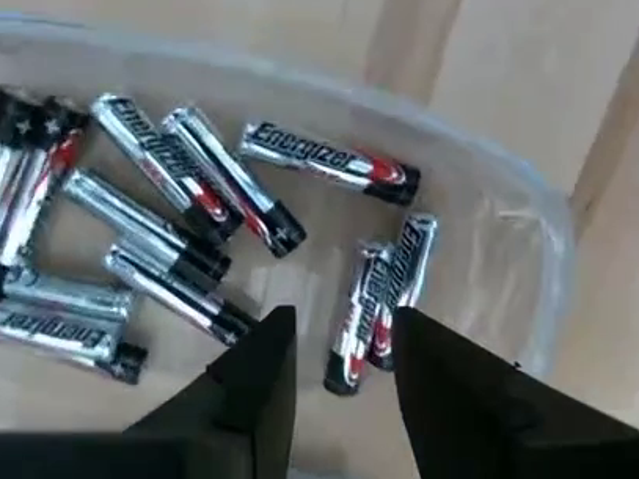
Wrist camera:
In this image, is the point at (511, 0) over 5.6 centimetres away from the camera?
yes
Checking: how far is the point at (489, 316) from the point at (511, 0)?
9.0 centimetres
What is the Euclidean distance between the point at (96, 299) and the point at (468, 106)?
11.3 centimetres
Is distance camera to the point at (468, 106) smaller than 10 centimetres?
no
